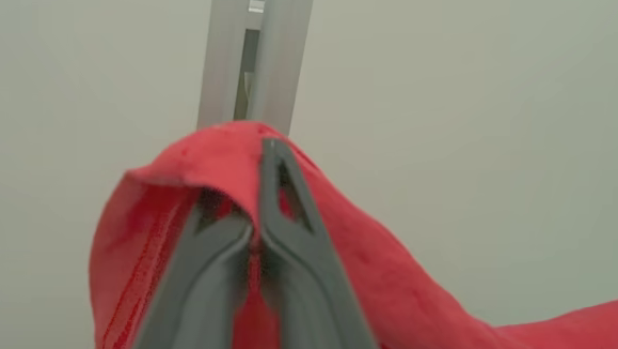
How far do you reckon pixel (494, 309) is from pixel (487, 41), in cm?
31.2 centimetres
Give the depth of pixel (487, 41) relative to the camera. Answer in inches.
20.0 inches
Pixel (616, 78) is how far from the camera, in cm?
60.0 centimetres
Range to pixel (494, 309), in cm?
64.2 centimetres
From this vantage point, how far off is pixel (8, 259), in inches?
15.0 inches
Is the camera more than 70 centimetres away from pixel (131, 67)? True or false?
false
